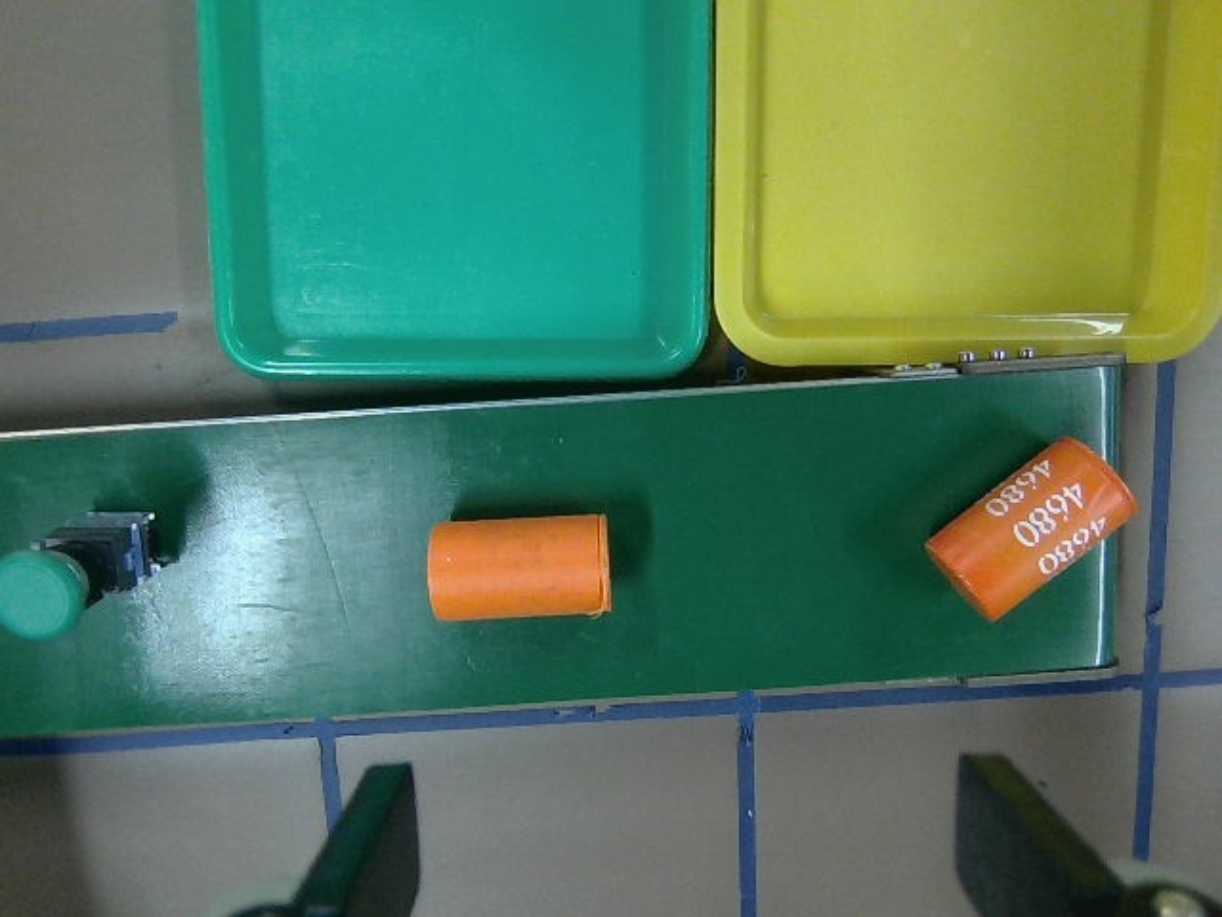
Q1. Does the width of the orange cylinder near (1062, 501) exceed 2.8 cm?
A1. yes

